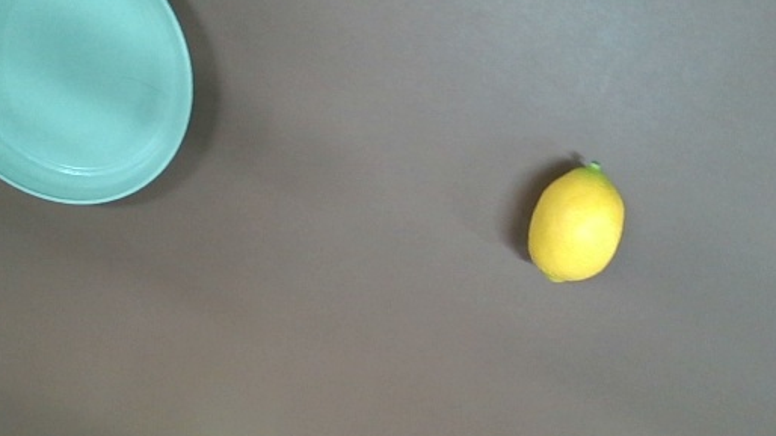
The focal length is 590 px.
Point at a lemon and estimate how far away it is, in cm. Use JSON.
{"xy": [580, 211], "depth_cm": 41.0}
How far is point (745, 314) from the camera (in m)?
0.496
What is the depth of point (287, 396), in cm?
56.5
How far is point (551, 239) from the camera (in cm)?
42.4
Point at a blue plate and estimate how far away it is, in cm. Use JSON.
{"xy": [53, 55], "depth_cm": 42.9}
